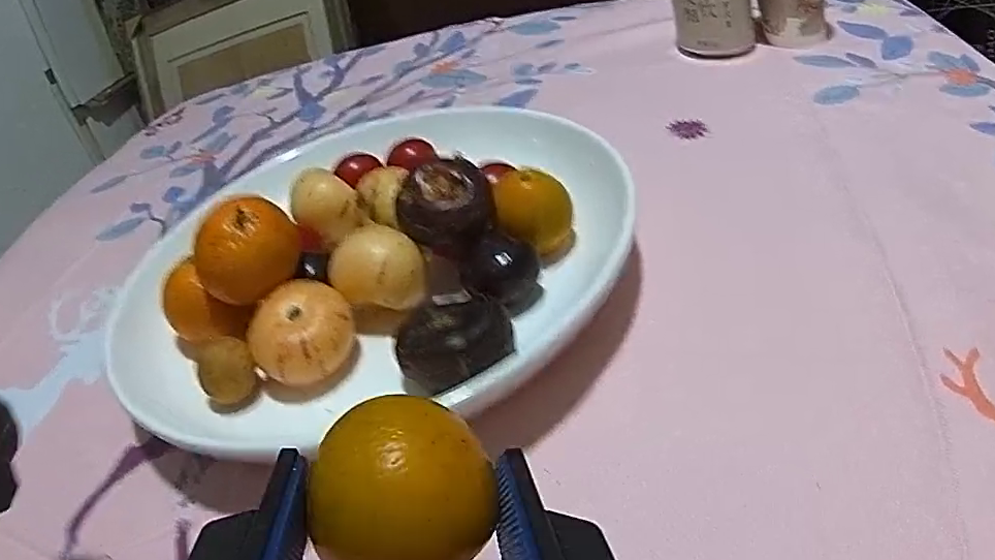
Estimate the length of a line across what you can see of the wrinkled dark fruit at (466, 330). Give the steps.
Physical size ≈ 4.2 cm
Endpoints: (399, 366), (505, 310)
Size in pixels = √((505 − 399)² + (366 − 310)²) = 120 px
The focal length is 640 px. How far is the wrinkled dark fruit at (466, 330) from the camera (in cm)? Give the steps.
Depth = focal length × physical size ÷ size in pixels = 640 × 4.2 ÷ 120 = 22.4 cm
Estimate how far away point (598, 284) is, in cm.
20.7
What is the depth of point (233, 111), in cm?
62.9
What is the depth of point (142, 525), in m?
0.235
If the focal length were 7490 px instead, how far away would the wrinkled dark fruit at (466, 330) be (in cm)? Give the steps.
Depth = focal length × physical size ÷ size in pixels = 7490 × 4.2 ÷ 120 = 262.1 cm
